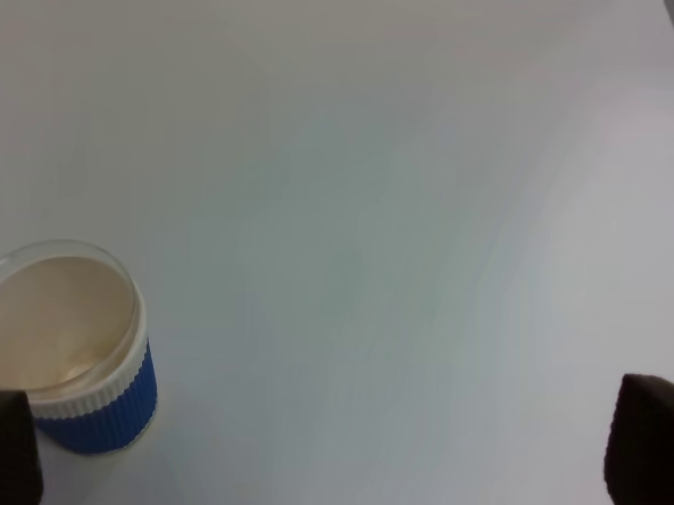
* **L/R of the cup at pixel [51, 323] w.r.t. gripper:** left
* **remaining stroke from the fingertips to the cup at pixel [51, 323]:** 0.17 metres
